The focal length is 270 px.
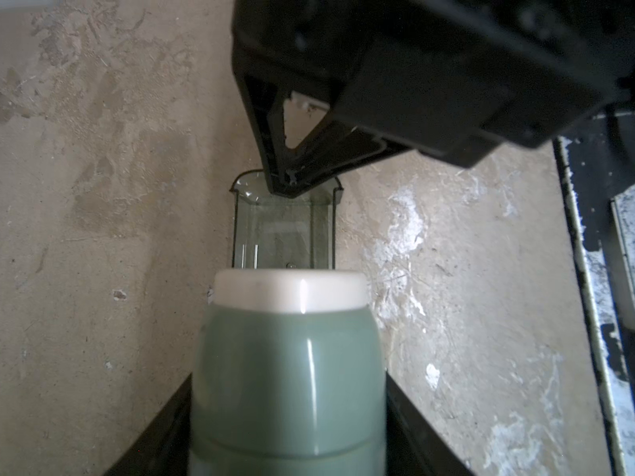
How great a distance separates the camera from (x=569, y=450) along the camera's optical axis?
134mm

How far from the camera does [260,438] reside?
5.8cm

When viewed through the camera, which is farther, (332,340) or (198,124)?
(198,124)

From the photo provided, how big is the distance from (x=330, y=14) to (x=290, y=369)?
0.062m

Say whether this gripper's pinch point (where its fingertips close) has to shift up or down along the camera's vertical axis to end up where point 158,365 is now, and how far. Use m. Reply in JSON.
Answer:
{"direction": "down", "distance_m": 0.020}

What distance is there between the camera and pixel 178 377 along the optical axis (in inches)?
5.72

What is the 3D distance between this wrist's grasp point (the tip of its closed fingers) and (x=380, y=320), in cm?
6.6

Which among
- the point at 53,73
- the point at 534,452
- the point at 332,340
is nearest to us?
the point at 332,340

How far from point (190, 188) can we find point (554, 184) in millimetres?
208

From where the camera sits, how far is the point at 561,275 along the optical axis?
147 mm

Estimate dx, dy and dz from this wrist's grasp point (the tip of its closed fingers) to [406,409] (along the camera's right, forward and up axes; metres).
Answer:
(0.035, -0.012, 0.001)

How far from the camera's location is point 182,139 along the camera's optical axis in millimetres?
171

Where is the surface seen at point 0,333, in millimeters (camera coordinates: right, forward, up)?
(-205, 154, -58)

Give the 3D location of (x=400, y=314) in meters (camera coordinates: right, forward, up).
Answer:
(0.043, 0.146, -0.038)

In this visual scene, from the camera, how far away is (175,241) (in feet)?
0.521

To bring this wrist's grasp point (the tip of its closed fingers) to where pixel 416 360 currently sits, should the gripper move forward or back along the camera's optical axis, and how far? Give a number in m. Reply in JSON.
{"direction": "forward", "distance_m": 0.047}

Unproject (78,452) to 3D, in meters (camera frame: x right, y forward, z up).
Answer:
(-0.136, 0.140, -0.115)

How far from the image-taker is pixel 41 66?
18.9cm

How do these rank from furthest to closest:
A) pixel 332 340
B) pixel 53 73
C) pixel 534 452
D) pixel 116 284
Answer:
pixel 53 73 > pixel 116 284 > pixel 534 452 > pixel 332 340

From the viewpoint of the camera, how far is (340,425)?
0.205ft

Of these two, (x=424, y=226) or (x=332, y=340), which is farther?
(x=424, y=226)

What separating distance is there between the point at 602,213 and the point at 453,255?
0.246 feet

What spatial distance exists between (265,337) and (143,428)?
0.140 m

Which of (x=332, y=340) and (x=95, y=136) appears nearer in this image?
(x=332, y=340)

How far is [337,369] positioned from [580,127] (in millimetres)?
187

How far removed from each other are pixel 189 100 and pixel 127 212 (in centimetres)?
8.3

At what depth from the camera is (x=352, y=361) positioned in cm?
6.8
